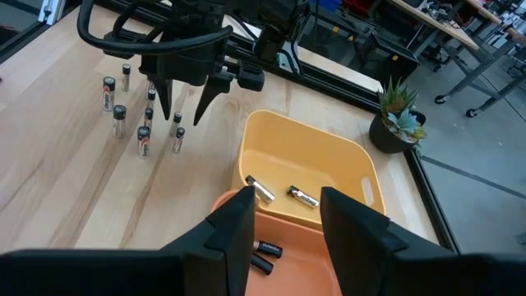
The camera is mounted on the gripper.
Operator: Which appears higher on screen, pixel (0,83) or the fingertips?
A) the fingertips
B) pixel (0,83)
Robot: B
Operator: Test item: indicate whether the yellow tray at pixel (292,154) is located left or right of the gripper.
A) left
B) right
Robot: B
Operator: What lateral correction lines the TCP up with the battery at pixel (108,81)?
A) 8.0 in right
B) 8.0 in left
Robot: B
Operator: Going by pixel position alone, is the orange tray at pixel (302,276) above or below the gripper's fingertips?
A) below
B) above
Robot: A
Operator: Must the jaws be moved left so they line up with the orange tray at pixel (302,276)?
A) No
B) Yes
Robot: A
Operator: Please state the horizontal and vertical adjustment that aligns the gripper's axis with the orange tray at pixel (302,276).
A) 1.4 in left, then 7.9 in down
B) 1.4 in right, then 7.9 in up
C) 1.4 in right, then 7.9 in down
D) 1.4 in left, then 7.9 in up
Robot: C
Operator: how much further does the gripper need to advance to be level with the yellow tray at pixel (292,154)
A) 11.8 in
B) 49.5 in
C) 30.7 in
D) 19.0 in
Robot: A
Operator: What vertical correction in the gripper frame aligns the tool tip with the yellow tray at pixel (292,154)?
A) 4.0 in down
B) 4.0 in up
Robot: A
